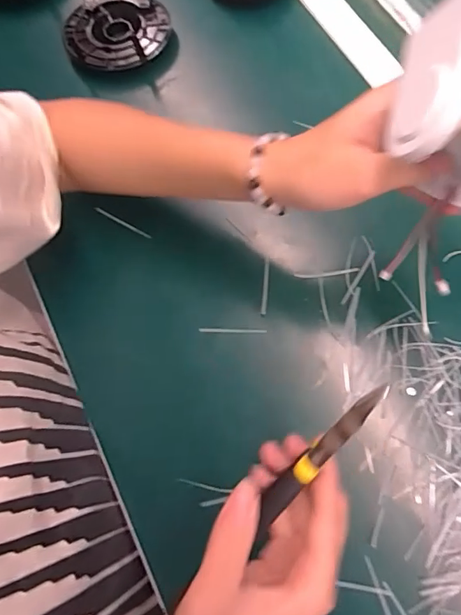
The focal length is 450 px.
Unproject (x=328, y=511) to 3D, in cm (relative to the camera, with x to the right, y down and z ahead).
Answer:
(5.5, 10.4, 24.1)

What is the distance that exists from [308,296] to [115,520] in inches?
7.77

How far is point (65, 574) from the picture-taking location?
10.16 inches

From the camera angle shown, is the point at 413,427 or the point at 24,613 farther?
the point at 413,427

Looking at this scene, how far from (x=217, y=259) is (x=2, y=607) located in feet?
0.805

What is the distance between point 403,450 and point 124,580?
194 mm

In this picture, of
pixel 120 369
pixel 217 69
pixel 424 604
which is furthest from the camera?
pixel 217 69

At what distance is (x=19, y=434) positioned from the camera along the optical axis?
26.9 cm

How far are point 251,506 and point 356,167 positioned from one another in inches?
6.57

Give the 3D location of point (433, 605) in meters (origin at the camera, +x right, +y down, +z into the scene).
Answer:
(0.133, 0.187, 0.287)

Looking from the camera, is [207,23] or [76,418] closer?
[76,418]

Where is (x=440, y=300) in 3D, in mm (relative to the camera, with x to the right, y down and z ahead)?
(169, -7, 332)

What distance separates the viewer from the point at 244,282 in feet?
1.238

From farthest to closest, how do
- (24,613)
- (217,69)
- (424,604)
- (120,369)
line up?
1. (217,69)
2. (120,369)
3. (424,604)
4. (24,613)

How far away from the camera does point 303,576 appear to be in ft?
0.741

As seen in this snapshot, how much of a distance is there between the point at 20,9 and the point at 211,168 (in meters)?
0.400

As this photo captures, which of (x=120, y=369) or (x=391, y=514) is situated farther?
(x=120, y=369)

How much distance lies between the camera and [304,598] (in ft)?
0.724

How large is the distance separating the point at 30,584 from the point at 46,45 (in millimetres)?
825

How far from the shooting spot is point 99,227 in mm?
395

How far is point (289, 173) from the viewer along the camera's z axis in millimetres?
223

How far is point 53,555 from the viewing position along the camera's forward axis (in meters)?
0.258

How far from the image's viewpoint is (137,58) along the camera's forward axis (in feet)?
1.431
